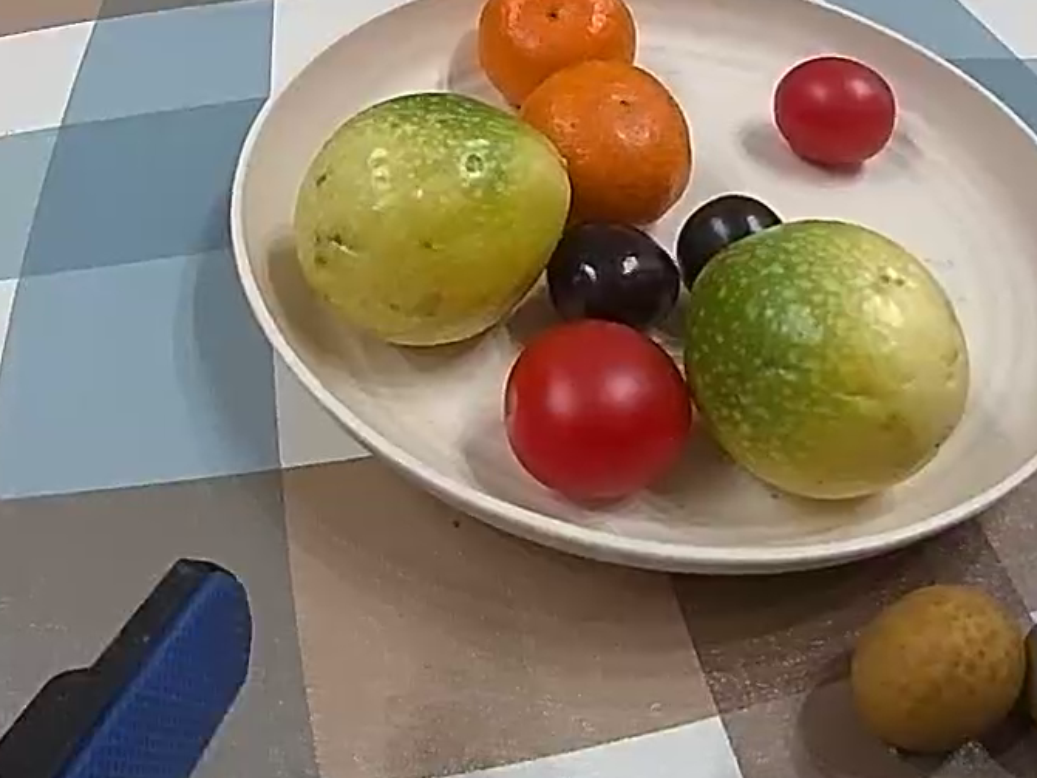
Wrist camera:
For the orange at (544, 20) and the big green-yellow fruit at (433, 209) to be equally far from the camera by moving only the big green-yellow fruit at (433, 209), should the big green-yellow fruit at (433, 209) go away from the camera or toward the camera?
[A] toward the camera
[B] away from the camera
[B] away from the camera
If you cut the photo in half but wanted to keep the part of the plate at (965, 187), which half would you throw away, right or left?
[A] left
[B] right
[A] left
